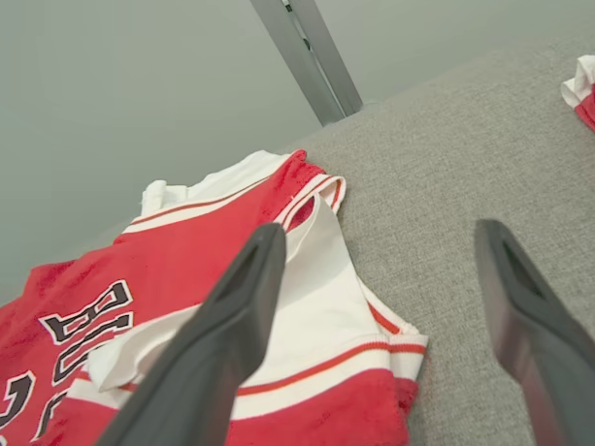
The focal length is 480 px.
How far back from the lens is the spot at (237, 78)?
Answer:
The distance between the lens and the spot at (237, 78) is 27.2 inches.
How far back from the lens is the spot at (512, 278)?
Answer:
The distance between the lens and the spot at (512, 278) is 3.3 inches.
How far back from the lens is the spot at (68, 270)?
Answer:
The distance between the lens and the spot at (68, 270) is 15.0 inches.
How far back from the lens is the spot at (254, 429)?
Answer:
The distance between the lens and the spot at (254, 429) is 7.7 inches.
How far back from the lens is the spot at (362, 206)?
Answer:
The distance between the lens and the spot at (362, 206) is 11.1 inches.
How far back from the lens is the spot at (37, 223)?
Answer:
The distance between the lens and the spot at (37, 223) is 33.4 inches.
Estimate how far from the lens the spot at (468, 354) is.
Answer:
The spot at (468, 354) is at a depth of 7.1 inches.
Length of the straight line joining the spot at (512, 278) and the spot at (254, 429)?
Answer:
Measured in 3D, the distance from the spot at (512, 278) to the spot at (254, 429) is 5.6 inches.
